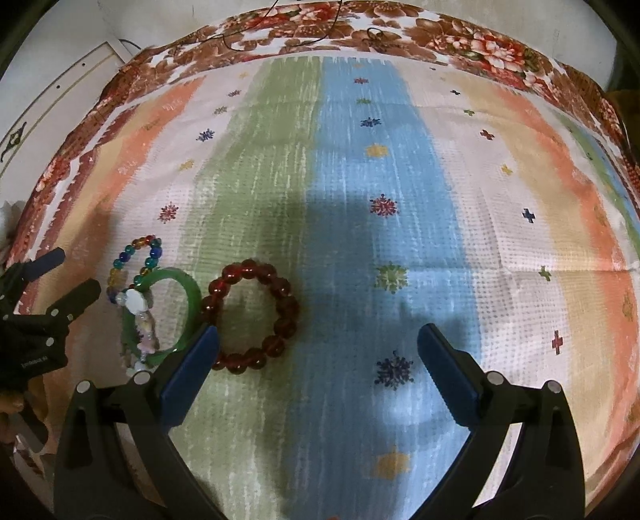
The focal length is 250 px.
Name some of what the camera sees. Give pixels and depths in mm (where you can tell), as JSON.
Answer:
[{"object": "striped patterned cloth", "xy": [400, 168], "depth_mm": 195}, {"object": "pale beaded strand", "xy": [144, 328]}, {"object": "dark red bead bracelet", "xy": [250, 316]}]

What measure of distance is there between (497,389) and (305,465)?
0.369 ft

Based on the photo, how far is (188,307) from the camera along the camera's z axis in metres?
0.15

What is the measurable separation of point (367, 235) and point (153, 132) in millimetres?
348

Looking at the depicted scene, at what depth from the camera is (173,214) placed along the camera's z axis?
0.634 feet

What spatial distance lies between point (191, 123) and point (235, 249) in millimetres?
227

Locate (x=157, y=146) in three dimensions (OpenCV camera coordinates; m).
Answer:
(-0.217, -0.150, 0.249)

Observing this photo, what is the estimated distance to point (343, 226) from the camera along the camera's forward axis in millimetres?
174

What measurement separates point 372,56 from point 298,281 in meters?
0.43

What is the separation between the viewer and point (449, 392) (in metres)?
0.07

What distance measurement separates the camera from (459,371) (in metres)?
0.07

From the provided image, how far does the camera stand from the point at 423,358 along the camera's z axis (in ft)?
0.34

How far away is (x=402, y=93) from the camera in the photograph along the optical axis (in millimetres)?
260

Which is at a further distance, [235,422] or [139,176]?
[139,176]

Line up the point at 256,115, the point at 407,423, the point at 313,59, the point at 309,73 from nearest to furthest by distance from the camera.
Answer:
1. the point at 407,423
2. the point at 256,115
3. the point at 309,73
4. the point at 313,59

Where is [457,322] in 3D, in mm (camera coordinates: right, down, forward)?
(87, 40, 135)

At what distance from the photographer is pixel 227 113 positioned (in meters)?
0.26
